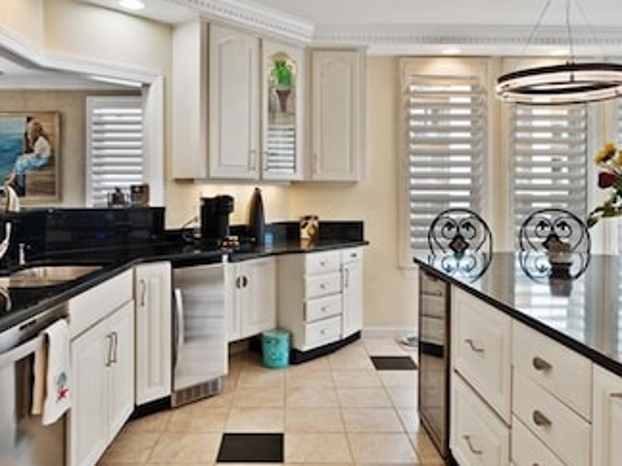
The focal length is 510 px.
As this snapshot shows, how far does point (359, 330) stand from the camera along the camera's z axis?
4651 mm

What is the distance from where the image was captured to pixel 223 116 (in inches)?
147

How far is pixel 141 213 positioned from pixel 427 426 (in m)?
2.25

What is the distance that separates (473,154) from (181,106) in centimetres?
273

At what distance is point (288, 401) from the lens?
328 cm

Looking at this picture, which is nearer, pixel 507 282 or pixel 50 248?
pixel 507 282

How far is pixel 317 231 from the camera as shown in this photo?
4686mm

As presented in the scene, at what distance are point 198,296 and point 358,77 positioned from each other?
8.20ft

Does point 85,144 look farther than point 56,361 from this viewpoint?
Yes

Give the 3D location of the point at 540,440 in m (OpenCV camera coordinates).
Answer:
(0.68, 0.61, 1.56)

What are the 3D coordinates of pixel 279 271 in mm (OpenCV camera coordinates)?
(-261, 297, 4094)

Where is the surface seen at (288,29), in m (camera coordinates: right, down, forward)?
(-0.19, -1.69, 4.07)

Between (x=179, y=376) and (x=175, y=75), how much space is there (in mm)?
2126

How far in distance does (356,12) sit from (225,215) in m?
1.92

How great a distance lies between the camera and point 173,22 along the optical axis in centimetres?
360

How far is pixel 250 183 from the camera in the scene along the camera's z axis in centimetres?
414

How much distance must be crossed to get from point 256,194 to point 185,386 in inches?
65.1

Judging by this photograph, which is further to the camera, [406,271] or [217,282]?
[406,271]

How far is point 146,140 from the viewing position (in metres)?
3.58

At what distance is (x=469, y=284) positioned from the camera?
2.14 meters

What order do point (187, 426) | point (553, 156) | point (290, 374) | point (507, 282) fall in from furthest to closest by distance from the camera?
point (553, 156), point (290, 374), point (187, 426), point (507, 282)

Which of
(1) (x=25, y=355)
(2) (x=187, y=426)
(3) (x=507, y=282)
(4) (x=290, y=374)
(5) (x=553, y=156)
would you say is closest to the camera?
(1) (x=25, y=355)

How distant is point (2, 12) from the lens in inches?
101
